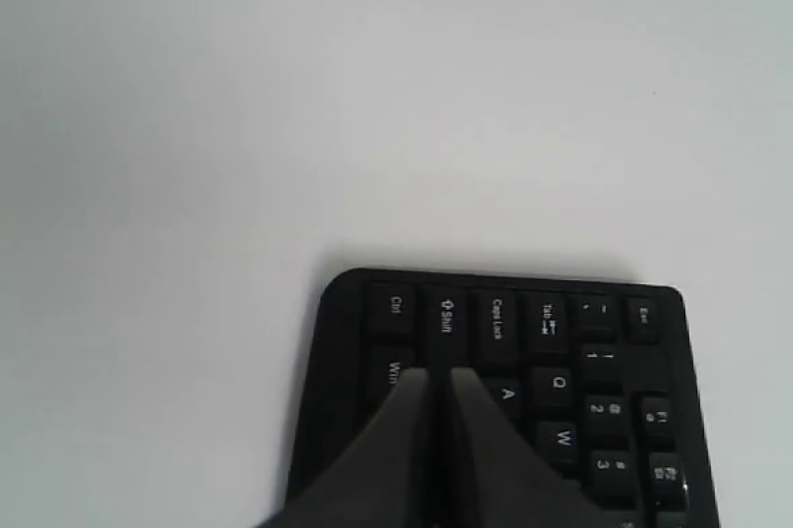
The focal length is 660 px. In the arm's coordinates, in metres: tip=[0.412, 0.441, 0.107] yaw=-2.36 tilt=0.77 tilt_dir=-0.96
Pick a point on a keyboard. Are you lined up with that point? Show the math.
Keyboard: at (584, 361)
Where the gripper would land if it went straight down: (369, 496)
Error right in the image ≈ 0.073 m
Error up in the image ≈ 0.046 m
Image right, in the arm's axes = (cos(yaw), sin(yaw)) = (cos(-2.36), sin(-2.36)) = (-0.710, -0.704)
Image up, in the arm's axes = (-sin(yaw), cos(yaw)) = (0.704, -0.710)
Move = error right × image right + error up × image up = 0.073 × (-0.710, -0.704) + 0.046 × (0.704, -0.710) = (-0.019, -0.084) m
New position = tip + move = (0.412, 0.441) + (-0.019, -0.084) = (0.393, 0.357) m
Length of the move = √((-0.019)² + (-0.084)²) = 0.086 m
Lined up (within 0.02 m)? 0.086 ≥ 0.02, so no
